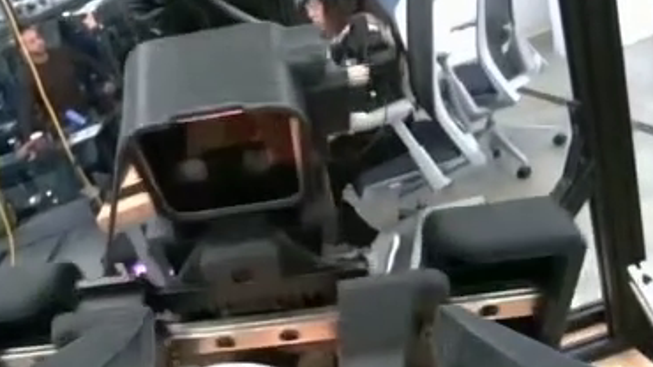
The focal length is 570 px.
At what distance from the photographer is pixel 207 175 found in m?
0.16

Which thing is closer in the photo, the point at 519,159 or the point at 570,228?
the point at 570,228

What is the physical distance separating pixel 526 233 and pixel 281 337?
75 millimetres

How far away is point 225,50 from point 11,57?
479.2 cm

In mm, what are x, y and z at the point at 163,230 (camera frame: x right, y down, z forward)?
(-50, 14, 170)

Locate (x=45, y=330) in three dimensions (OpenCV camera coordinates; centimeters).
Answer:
(-8.9, 4.6, 16.8)

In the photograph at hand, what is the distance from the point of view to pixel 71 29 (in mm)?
4261

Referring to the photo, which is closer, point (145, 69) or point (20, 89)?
point (145, 69)

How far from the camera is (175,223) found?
16.9 centimetres

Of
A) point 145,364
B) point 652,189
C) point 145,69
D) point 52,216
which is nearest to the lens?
point 145,364

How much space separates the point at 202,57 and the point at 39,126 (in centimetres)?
478.0

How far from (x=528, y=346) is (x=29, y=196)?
15.722 ft

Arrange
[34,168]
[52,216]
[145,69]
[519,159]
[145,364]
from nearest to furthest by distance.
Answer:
[145,364], [145,69], [519,159], [34,168], [52,216]

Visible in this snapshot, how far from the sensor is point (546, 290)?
0.573 feet

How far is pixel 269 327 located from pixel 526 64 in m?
3.32

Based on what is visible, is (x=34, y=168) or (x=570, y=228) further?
(x=34, y=168)

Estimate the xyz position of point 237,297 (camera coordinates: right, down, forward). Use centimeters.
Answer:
(-2.8, 3.5, 17.2)

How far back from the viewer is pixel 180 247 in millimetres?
172

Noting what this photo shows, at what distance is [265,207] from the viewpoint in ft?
0.55

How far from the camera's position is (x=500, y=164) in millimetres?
3270

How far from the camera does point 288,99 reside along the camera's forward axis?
0.15 meters

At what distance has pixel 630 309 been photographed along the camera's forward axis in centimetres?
65.7

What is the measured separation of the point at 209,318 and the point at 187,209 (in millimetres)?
36
